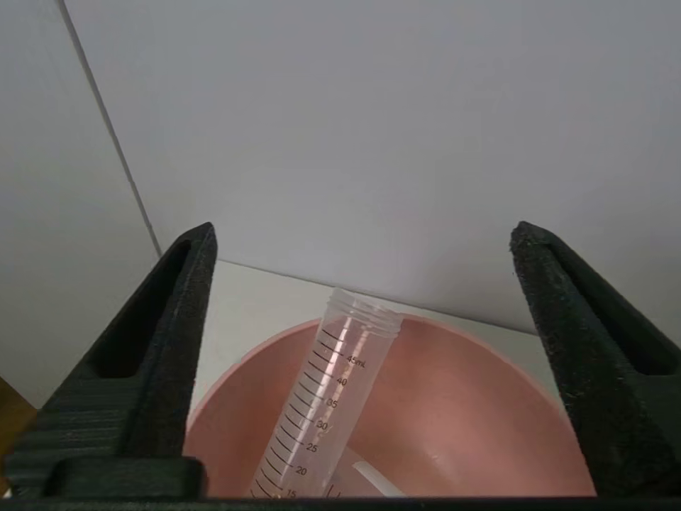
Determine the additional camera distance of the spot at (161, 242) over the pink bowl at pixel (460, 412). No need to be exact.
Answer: 0.11 metres.
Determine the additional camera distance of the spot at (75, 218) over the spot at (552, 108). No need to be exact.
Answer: 0.14 metres.
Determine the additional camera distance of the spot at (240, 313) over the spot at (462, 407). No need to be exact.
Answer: 0.09 metres.
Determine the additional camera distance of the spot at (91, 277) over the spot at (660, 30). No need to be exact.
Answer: 0.23 metres.
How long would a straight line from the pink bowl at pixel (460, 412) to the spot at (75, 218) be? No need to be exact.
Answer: 0.29 metres.
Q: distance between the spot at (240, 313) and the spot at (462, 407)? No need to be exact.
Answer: 0.15 metres.
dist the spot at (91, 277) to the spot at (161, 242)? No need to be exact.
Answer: 0.11 metres.
